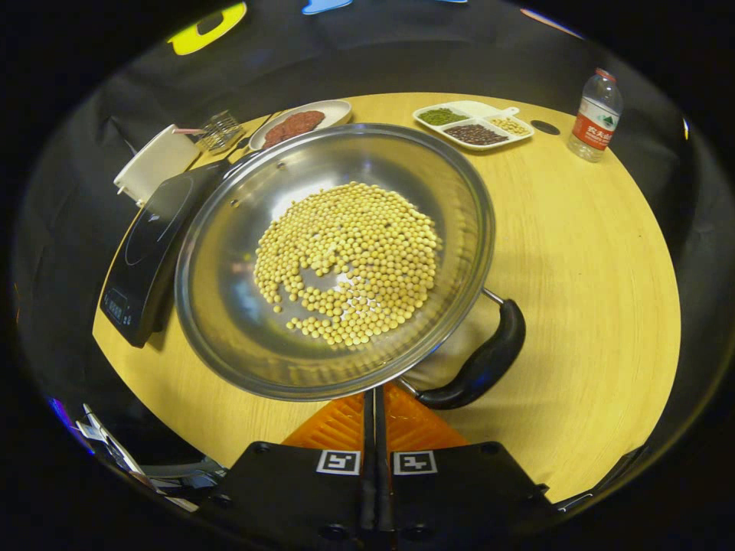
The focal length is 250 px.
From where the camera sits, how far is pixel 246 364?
0.141m

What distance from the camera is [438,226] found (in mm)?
183

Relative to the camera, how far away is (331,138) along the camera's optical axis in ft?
0.686

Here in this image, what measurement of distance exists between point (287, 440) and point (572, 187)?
373 mm

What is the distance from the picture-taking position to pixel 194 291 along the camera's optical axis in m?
0.177

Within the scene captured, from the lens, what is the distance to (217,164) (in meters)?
0.311

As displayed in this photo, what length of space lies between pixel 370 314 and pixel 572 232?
0.224 m

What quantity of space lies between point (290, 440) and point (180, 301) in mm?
163

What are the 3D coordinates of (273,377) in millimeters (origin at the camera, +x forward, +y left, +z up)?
(132, 59, -71)

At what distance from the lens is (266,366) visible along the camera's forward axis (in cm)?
14.5

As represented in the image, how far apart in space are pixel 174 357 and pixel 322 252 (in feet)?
0.863

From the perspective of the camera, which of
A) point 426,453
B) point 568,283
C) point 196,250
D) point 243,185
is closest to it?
point 426,453

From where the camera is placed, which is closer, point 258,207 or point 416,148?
point 416,148

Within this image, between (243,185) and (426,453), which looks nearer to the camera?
(426,453)

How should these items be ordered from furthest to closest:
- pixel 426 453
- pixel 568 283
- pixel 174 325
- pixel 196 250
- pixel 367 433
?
pixel 174 325
pixel 196 250
pixel 568 283
pixel 367 433
pixel 426 453

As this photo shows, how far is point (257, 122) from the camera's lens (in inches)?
19.51

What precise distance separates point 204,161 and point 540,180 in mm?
700

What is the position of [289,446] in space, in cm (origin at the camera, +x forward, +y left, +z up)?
(6.3, 2.8, -6.8)

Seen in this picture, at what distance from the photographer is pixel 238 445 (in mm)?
166

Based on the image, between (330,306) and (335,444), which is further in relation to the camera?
(330,306)

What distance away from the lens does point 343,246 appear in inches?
8.13

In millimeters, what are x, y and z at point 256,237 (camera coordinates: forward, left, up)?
(231, 114, 44)

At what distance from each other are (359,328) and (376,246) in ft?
0.251
